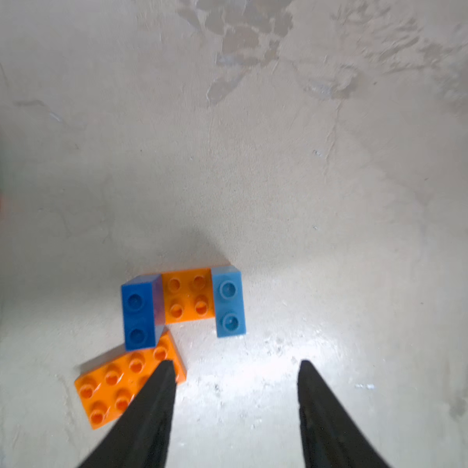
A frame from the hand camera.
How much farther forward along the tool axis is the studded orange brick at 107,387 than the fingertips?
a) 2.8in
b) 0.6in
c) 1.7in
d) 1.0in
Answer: c)
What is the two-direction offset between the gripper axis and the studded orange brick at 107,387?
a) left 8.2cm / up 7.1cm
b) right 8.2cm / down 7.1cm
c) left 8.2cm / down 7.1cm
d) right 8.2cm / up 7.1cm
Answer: c)
